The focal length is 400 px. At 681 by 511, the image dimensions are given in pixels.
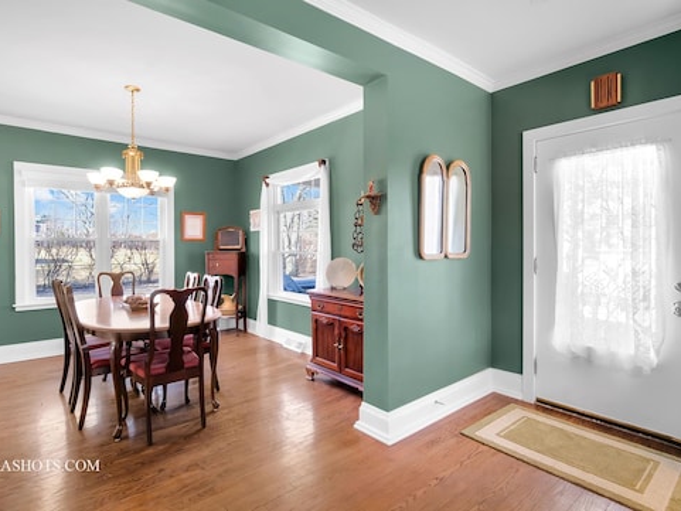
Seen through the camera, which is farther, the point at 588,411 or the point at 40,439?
the point at 588,411

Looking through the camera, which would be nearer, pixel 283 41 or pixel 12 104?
pixel 283 41

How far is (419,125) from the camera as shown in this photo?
291 centimetres

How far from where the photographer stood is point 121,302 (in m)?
3.76

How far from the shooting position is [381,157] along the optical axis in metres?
2.72

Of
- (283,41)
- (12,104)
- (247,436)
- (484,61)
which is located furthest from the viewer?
(12,104)

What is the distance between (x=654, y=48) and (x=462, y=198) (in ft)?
4.94

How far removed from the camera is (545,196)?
3.26m

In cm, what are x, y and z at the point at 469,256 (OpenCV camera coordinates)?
(106, 1, 338)

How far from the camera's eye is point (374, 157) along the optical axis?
9.07 feet

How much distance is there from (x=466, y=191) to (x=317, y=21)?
68.4 inches

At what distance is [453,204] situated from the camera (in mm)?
3180

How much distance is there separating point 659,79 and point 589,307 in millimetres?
1585

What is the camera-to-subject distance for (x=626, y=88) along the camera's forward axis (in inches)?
113

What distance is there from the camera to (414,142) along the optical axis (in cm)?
288

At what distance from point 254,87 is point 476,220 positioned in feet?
7.59

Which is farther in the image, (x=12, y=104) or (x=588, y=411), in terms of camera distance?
(x=12, y=104)

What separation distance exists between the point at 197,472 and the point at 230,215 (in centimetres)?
441

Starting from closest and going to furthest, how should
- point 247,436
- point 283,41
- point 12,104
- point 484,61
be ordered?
point 283,41, point 247,436, point 484,61, point 12,104

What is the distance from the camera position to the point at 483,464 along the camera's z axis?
8.04 feet

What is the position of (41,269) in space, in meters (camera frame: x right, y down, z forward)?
(-3.60, 0.17, 4.52)

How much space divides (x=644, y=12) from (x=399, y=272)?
7.10 ft

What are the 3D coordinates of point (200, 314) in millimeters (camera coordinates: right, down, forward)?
(-1109, 467, 3043)
